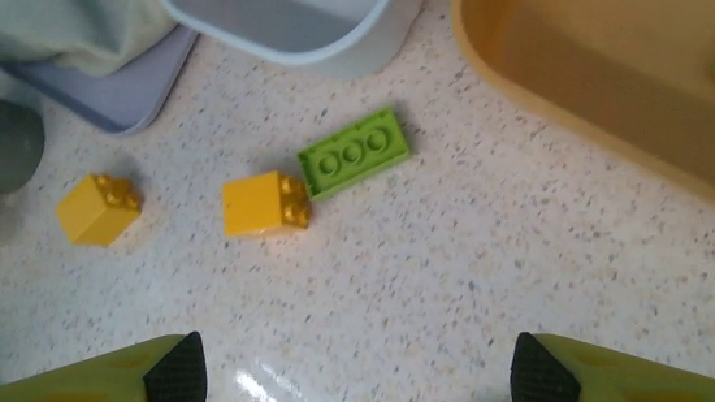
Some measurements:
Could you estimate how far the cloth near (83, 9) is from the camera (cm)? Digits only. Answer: 37.1
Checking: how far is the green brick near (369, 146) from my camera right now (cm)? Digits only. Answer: 29.3
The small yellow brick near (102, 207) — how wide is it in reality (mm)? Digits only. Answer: 54
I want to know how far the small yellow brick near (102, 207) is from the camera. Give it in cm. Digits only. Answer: 33.1
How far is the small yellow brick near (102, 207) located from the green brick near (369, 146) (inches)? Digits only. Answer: 7.1
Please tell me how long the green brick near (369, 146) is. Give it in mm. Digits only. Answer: 63
